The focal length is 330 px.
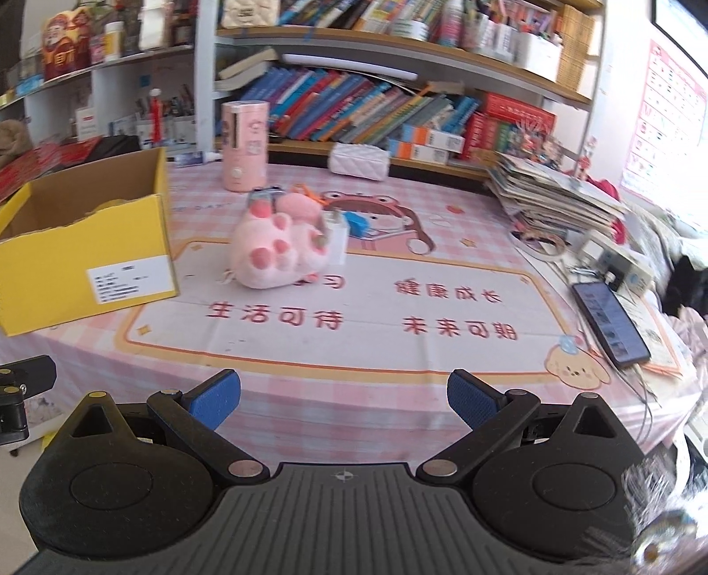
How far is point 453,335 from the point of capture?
1.070ft

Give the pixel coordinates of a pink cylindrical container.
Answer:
(244,146)

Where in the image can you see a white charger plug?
[334,241]

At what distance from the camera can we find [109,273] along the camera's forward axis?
267 millimetres

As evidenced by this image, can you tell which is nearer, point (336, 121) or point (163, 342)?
point (163, 342)

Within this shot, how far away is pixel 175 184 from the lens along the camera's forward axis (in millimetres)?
581

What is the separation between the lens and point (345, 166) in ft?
2.12

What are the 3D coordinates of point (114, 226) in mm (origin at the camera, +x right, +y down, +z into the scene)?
(-208, -61, 246)

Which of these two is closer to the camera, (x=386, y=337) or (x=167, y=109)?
(x=386, y=337)

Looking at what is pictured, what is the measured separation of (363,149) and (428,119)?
20.2cm

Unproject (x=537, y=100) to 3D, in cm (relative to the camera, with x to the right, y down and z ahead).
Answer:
(62.1, -61.4, 77.6)

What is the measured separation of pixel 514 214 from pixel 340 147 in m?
0.39

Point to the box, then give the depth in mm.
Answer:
(89, 261), 249 mm

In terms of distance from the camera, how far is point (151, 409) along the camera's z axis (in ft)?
0.25

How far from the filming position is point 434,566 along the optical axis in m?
0.03

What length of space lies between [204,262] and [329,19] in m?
0.64

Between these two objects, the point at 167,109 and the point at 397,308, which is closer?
the point at 397,308

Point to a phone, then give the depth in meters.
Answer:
[610, 322], 0.340 meters

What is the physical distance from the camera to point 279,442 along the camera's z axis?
27.4 centimetres

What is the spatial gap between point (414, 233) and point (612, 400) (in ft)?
1.21

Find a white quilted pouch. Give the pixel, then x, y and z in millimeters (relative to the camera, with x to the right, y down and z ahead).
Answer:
[361,161], at (40, -270, 636)

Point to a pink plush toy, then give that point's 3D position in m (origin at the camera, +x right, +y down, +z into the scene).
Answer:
(277, 252), at (-0.062, -0.040, 0.313)

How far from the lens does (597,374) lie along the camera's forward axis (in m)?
0.29
